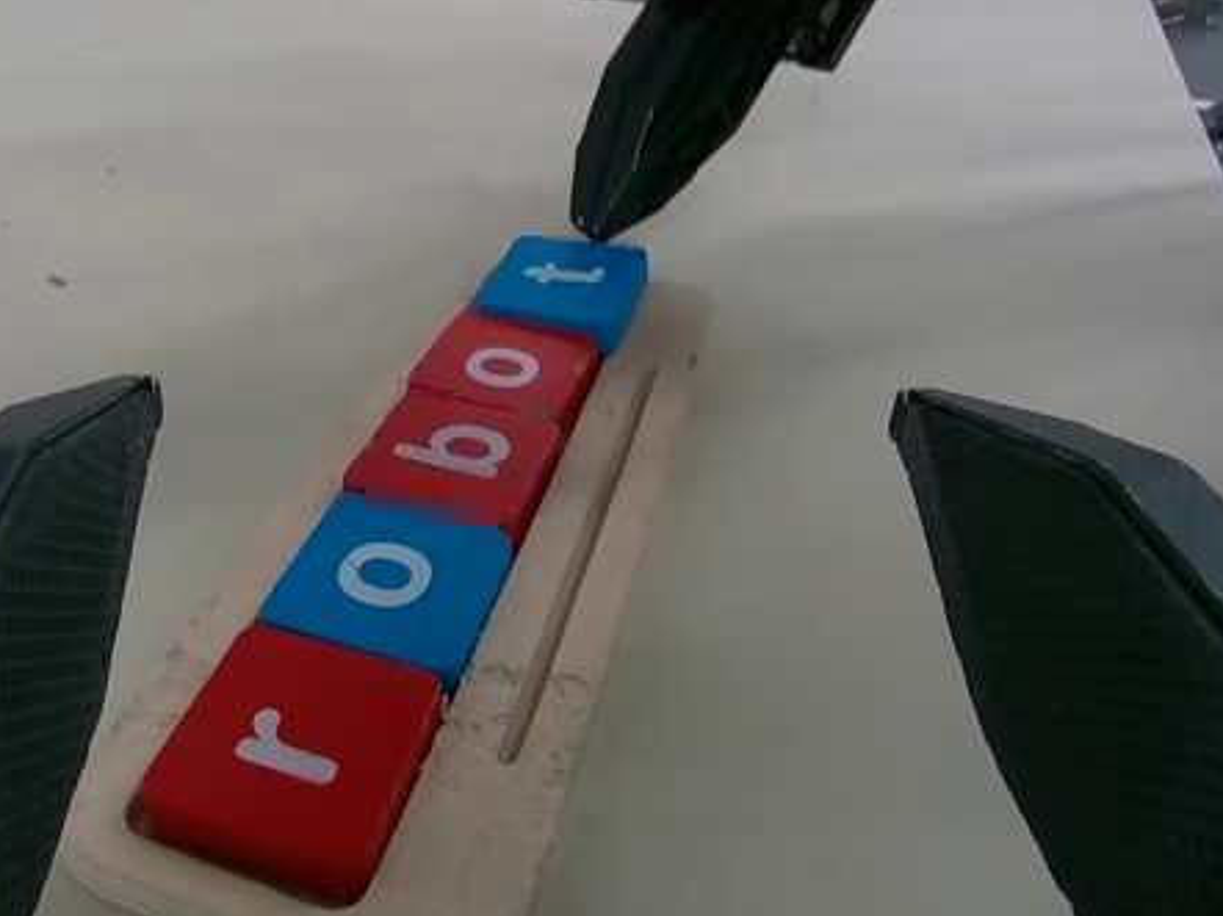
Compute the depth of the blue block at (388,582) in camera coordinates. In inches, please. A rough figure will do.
Approximately 6 in

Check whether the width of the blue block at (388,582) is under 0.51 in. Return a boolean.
False

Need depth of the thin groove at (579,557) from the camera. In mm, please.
Approximately 170 mm

